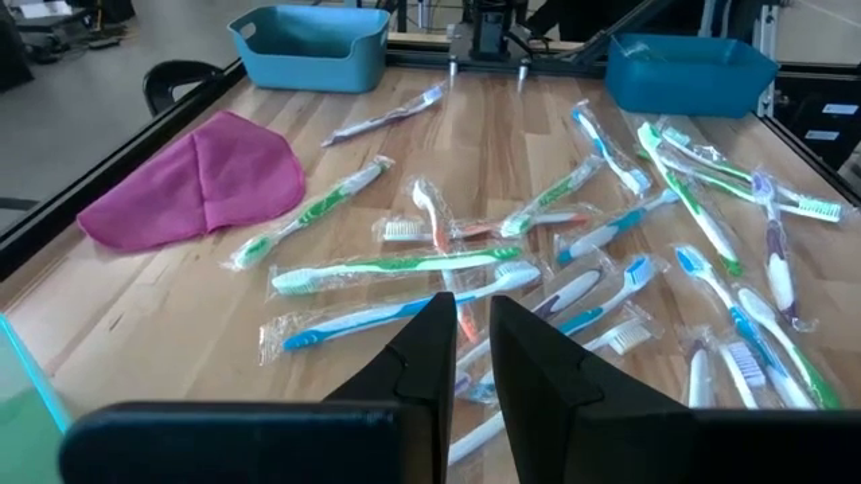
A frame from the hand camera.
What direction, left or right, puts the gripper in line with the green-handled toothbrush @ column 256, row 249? Left.
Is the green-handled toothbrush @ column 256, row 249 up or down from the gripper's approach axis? Down.
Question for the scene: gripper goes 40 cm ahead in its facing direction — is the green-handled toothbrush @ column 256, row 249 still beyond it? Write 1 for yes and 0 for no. 0
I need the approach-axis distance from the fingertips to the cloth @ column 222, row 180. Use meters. About 0.313 m.
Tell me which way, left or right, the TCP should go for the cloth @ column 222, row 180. Left.
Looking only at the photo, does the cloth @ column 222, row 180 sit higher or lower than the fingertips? Higher.
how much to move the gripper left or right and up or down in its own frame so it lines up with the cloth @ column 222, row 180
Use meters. Left by 0.212 m, then down by 0.028 m.
